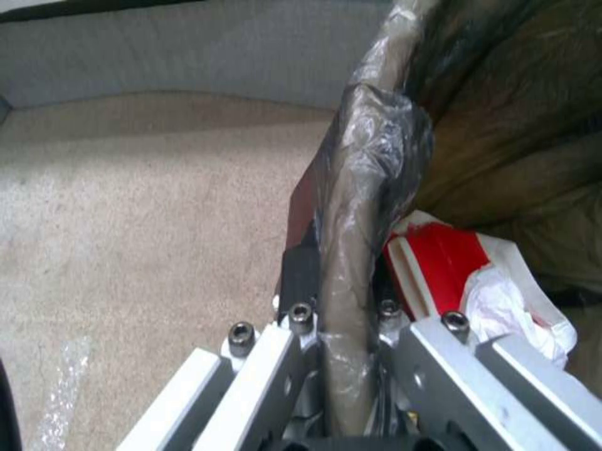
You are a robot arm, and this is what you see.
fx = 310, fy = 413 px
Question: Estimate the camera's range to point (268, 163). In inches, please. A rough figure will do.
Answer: about 23 in

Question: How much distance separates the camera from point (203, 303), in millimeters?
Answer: about 475 mm

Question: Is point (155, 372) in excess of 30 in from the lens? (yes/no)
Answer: no

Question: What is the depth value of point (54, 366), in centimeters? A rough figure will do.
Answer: about 45 cm

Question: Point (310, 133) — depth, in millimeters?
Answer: about 600 mm

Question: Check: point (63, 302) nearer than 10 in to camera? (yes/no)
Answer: no

